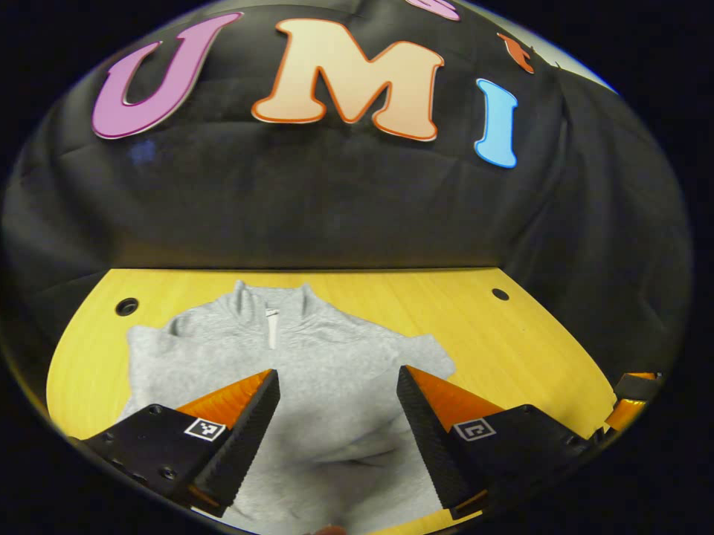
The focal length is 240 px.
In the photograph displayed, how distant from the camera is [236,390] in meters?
0.096

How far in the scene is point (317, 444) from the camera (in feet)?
0.531

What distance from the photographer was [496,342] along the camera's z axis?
386 millimetres

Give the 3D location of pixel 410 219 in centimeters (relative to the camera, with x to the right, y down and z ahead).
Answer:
(11.2, -11.2, 47.3)

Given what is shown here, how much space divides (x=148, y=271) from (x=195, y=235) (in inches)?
6.34

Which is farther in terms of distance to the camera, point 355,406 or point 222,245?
point 222,245

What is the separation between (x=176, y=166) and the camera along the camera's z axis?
0.906 ft

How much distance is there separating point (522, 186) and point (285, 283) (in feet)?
2.184

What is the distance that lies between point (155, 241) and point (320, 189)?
341 millimetres

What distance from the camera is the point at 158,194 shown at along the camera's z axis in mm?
288

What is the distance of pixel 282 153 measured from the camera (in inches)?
12.95

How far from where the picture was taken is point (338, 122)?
0.319 m

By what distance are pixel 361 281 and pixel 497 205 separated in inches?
16.44

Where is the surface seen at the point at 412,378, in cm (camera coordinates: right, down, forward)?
(3.3, 7.2, 12.1)

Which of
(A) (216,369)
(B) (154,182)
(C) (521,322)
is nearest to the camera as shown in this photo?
(A) (216,369)

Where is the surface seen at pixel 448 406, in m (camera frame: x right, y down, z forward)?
(0.044, 0.072, 0.087)

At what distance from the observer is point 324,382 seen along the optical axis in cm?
23.4

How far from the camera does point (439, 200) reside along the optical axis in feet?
1.520

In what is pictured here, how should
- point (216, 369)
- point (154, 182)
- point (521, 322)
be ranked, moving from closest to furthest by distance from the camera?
point (216, 369) < point (154, 182) < point (521, 322)

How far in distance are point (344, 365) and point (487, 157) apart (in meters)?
0.545

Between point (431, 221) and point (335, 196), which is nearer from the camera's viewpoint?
point (335, 196)

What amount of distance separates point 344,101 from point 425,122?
0.154 m
